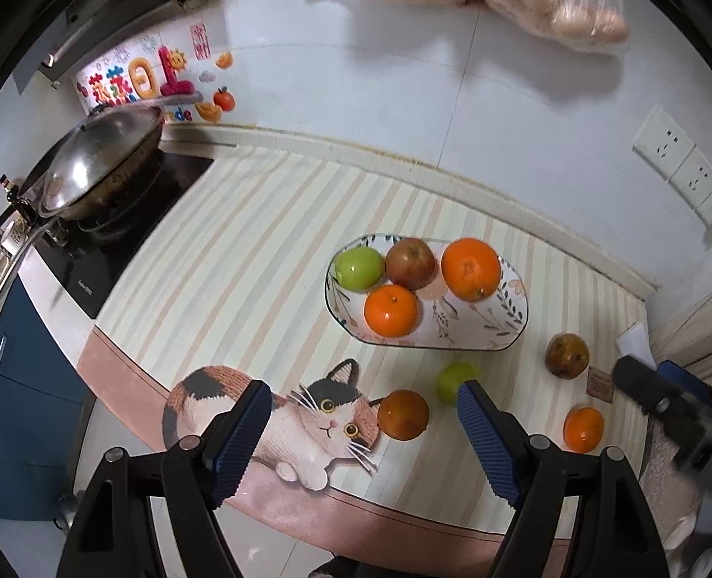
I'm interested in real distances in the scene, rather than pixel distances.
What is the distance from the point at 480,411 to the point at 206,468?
0.090 metres

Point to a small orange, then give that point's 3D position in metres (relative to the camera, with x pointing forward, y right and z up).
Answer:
[390, 311], at (0.315, 0.038, -0.024)

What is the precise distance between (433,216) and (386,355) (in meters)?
0.248

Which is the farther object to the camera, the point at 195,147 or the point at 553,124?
the point at 195,147

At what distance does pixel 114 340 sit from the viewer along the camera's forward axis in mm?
335

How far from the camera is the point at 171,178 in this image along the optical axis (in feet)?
1.641

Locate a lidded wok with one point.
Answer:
(91,164)

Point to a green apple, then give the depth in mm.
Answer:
(361,268), 338 mm

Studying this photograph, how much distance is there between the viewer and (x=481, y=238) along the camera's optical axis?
44.0 cm

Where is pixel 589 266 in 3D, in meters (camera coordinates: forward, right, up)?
(0.431, 0.456, 0.051)

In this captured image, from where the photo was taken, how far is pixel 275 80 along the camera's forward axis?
0.397m

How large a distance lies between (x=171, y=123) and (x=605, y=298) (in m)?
1.065

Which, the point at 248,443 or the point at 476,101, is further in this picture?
the point at 476,101

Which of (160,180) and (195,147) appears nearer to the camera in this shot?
(160,180)

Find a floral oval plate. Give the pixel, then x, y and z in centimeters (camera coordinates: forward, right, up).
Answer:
(507,315), at (36.3, 21.0, -3.4)

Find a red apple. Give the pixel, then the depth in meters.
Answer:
(410, 264), 0.334 meters

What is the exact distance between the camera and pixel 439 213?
462 mm

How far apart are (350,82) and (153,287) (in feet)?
1.454

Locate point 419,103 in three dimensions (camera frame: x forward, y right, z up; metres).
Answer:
(0.360, 0.092, 0.277)

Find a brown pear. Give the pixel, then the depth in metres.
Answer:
(567,356), 0.292 metres

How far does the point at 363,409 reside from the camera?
0.314 meters

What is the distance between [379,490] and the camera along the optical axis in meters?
0.268

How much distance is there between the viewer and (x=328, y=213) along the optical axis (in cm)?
45.2
